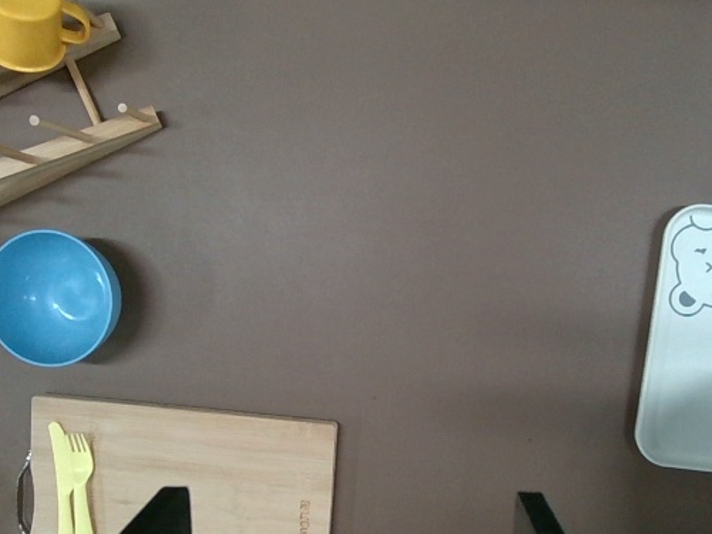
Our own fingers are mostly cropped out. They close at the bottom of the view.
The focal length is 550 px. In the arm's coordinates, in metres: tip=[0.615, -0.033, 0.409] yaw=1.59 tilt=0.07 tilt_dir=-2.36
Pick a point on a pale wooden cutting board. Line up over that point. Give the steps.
Pale wooden cutting board: pixel (256, 472)
Where the gripper would land: (399, 360)
Gap right in the picture: about -0.153 m
Gap up in the picture: about -0.115 m
Picture right, in the arm's axes = (cos(yaw), sin(yaw)) = (cos(1.59), sin(1.59)) = (-0.019, 1.000)
Picture up, in the arm's axes = (-sin(yaw), cos(yaw)) = (-1.000, -0.019)
Move = gap right * picture right + gap up * picture up = -0.153 * (-0.019, 1.000) + (-0.115) * (-1.000, -0.019) = (0.118, -0.151) m
New position = tip + move = (0.615, -0.033) + (0.118, -0.151) = (0.733, -0.184) m
Distance to move = sqrt(0.118^2 + (-0.151)^2) = 0.192 m
Lined up before moving (within 0.02 m)? 0.192 >= 0.02, so no
